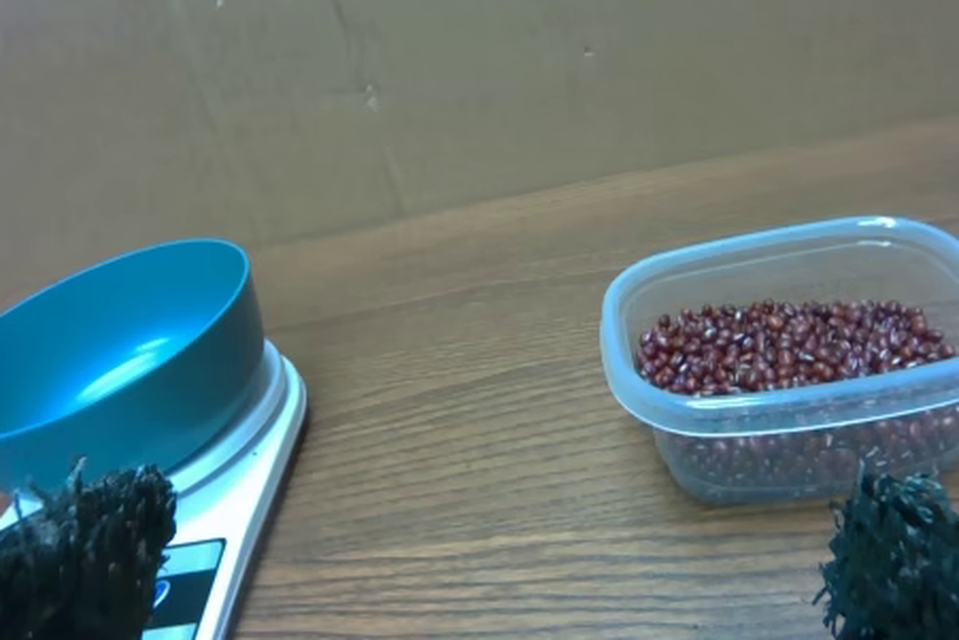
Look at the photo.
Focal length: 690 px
the white scale near (226,481) ahead of fingertips along the gripper's axis - 19cm
the blue bowl near (141,317) side relative to gripper (left/right) - left
the blue bowl near (141,317) z-depth - 43cm
the white scale near (226,481) L/R of the fingertips - left
